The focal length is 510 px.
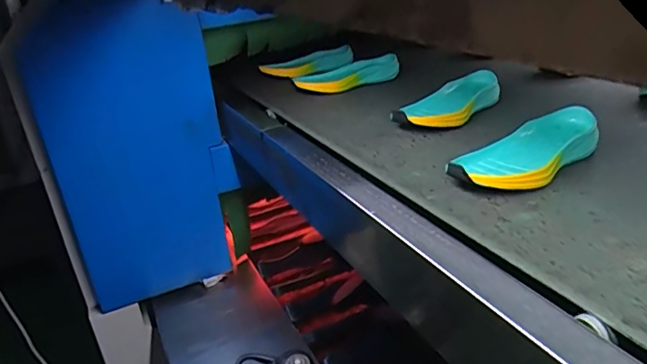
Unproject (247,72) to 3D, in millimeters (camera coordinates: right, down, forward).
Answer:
(-165, -238, 1115)

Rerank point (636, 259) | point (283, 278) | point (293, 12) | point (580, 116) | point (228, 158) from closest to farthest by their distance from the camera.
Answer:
point (636, 259) < point (580, 116) < point (293, 12) < point (228, 158) < point (283, 278)

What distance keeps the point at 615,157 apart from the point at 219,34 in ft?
2.238

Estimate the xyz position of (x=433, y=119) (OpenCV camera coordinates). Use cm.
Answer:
(15.7, -8.9, 73.1)

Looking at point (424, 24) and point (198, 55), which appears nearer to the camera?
point (424, 24)

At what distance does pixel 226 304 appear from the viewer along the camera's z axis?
111.3 centimetres

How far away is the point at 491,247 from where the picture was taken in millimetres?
461

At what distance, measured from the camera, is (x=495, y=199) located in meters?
0.538

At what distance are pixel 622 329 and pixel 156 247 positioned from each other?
147.2cm

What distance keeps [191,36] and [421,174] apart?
0.525m

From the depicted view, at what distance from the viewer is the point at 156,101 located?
1104 mm

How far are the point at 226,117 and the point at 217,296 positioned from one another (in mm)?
404

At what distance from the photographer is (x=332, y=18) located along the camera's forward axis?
1120 millimetres

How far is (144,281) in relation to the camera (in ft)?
5.691

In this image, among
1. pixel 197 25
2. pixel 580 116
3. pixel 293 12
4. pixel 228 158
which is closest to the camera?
pixel 580 116

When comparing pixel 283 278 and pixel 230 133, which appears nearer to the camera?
pixel 230 133

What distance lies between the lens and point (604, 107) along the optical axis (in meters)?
0.770

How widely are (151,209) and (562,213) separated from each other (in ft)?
4.145

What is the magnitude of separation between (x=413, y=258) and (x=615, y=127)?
467 millimetres

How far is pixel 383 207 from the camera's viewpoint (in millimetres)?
529

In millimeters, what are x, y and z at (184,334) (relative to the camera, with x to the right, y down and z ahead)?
(-289, 316, 1065)

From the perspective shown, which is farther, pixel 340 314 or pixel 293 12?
pixel 340 314

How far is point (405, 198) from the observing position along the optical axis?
0.558 meters
